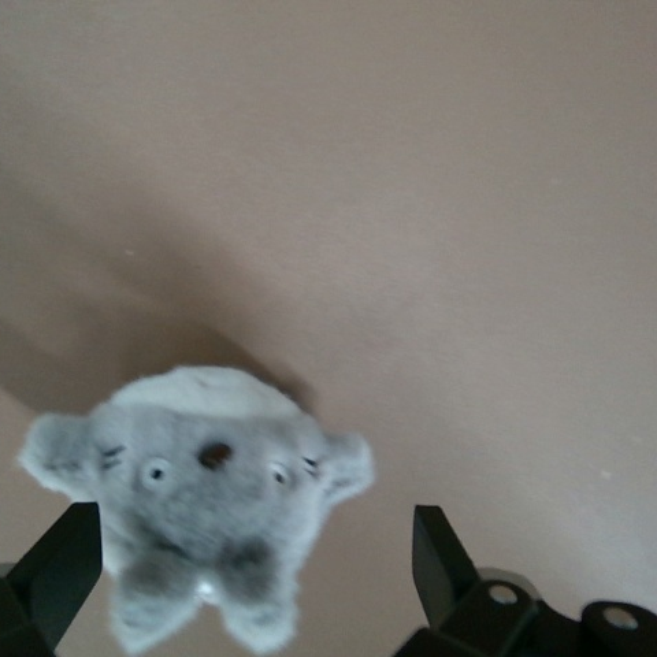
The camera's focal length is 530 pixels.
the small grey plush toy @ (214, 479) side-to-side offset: 13mm to the left
